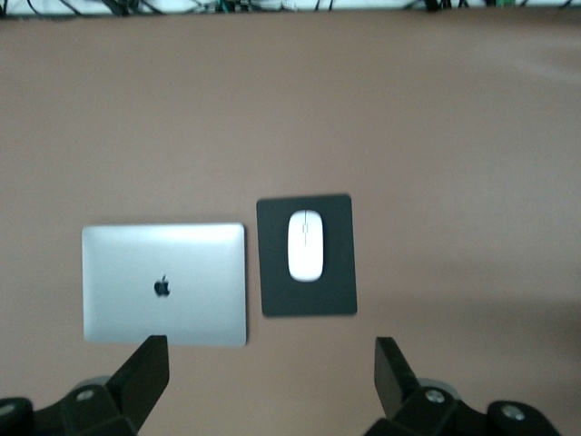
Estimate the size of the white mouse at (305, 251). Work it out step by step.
Actual size ≈ 12.1 cm
Edges: (305, 210), (305, 282)
Size in the image = 282 − 210 = 72 px
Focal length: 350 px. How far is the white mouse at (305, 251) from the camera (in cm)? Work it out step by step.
Distance from the camera = focal length × actual size ÷ size in the image = 350 × 12.1 ÷ 72 = 58.8 cm
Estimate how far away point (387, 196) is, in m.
0.59
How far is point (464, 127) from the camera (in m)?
0.58
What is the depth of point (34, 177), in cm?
65.5
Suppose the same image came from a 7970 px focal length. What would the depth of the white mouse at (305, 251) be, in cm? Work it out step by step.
Distance from the camera = focal length × actual size ÷ size in the image = 7970 × 12.1 ÷ 72 = 1339.4 cm
